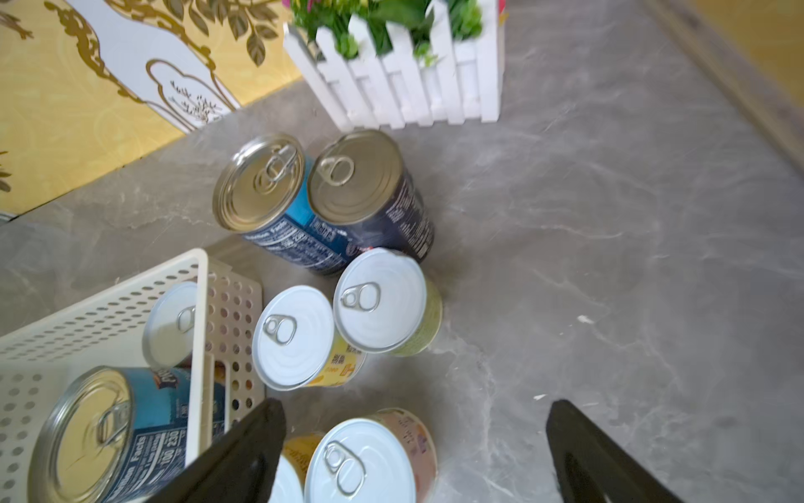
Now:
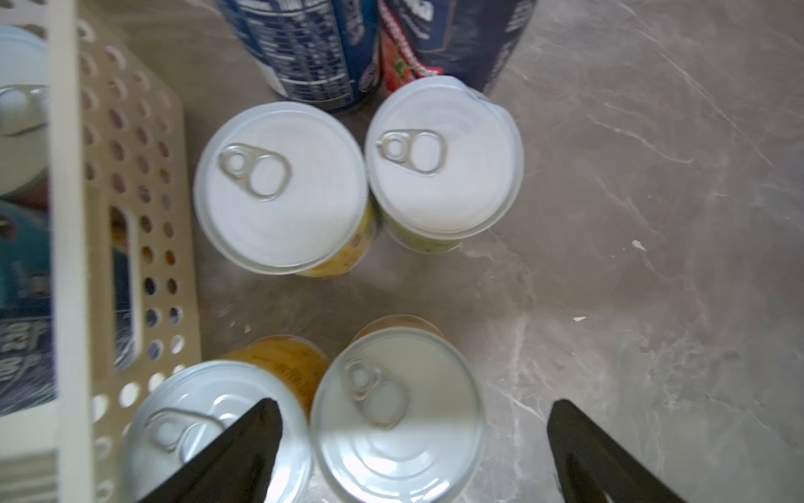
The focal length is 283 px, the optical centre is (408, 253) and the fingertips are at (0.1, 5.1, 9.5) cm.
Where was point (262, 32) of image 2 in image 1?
[282, 254]
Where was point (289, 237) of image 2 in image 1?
[296, 365]
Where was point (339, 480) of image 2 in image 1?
out of view
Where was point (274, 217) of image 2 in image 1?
[288, 354]
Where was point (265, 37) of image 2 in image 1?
[284, 255]
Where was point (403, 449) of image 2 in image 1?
out of view
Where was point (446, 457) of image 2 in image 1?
out of view
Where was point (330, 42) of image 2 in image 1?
[316, 246]
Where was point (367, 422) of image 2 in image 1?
[339, 492]
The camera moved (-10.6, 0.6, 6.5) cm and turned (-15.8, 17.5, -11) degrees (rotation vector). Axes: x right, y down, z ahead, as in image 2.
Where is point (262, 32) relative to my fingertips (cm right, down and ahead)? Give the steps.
Same point in image 1: (282, 254)
Lens distortion: small
Without the rotation = (282, 254) rotated by (15.8, -17.5, 11) degrees = (157, 123)
Shift in x = 157 - 262 = -105 px
Pixels from centre = 157 - 408 = -251 px
Depth = (focal length * move right - pixels from centre * move ahead) / shift = (283 * (-10.6) - (-251) * 6.5) / (-105) = (-2999.8 - (-1631.5)) / (-105) = -1368.3 / (-105) = 13.0 cm
Right of the camera ~ -6.8 cm
Down from the camera ~ -9.5 cm
From the fingertips = (right, down, depth) - fingertips = (-6.8, -9.5, 13.0) - (0.1, 5.1, 9.5) = (-6.9, -14.6, 3.5) cm
Between the fingers? no
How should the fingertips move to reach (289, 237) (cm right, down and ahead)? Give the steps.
Same point in image 1: (296, 365)
Lens distortion: small
Without the rotation = (296, 365) rotated by (15.8, -17.5, 11) degrees = (174, 260)
Shift in x = 174 - 289 = -115 px
Pixels from centre = 174 - 408 = -234 px
Depth = (focal length * move right - pixels from centre * move ahead) / shift = (283 * (-10.6) - (-234) * 6.5) / (-115) = (-2999.8 - (-1521)) / (-115) = -1478.8 / (-115) = 12.9 cm
Right of the camera = (x - centre x) * depth / focal length = (289 - 408) * 12.9 / 283 = -5.4 cm
Down from the camera = (y - centre y) * depth / focal length = (237 - 253) * 12.9 / 283 = -0.7 cm
From the fingertips = (right, down, depth) - fingertips = (-5.4, -0.7, 12.9) - (0.1, 5.1, 9.5) = (-5.5, -5.8, 3.4) cm
Between the fingers? no
